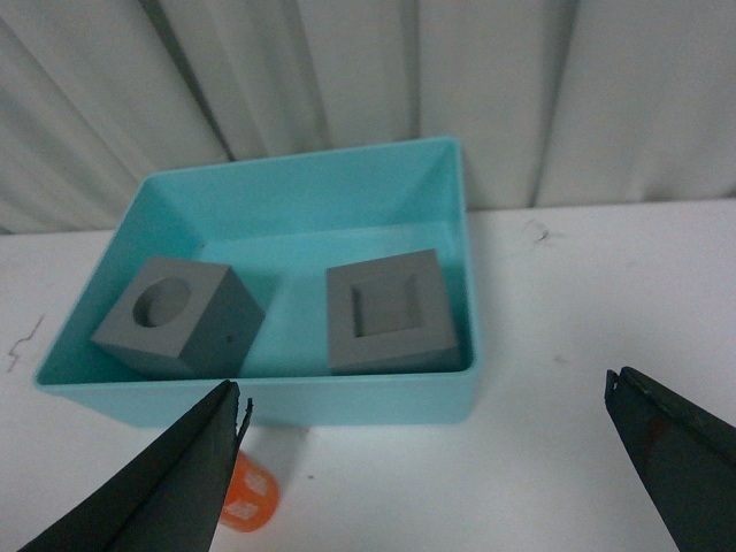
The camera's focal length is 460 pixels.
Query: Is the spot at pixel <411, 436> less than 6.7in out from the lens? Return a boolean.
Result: false
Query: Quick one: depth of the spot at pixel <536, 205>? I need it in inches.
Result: I'd estimate 18.9in.
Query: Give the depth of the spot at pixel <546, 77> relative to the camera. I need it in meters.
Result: Estimated at 0.364m.
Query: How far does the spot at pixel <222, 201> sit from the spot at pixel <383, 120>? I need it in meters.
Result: approx 0.195m
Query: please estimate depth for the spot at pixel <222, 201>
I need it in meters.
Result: Around 0.485m.
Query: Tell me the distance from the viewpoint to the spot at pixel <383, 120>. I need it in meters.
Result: I'd estimate 0.407m.
